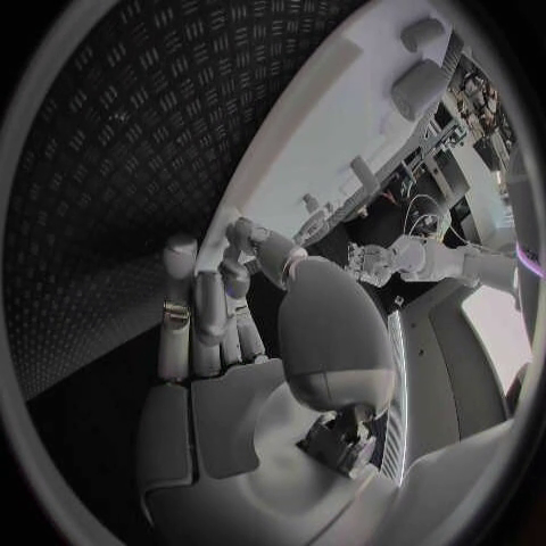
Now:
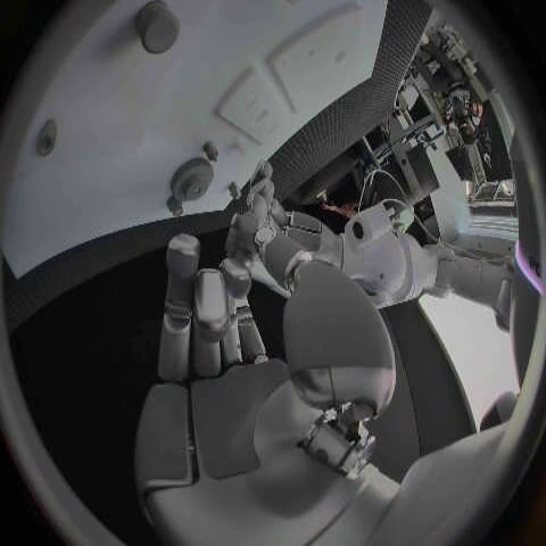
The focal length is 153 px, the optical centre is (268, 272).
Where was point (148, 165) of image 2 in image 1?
[303, 216]
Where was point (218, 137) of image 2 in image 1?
[333, 198]
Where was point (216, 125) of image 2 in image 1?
[336, 193]
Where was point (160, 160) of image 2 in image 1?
[308, 213]
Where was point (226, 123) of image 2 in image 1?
[340, 191]
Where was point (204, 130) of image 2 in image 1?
[331, 196]
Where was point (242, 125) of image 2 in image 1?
[346, 191]
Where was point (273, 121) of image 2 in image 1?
[358, 183]
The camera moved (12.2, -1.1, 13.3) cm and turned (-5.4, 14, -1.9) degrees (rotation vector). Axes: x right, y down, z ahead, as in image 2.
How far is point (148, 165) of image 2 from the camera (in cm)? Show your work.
Same point in image 1: (303, 216)
Lens distortion: too large to triangulate
Depth by eye ≈ 11.2 cm
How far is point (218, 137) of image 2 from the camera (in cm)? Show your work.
Same point in image 1: (333, 198)
Lens distortion: too large to triangulate
Depth by eye ≈ 14.9 cm
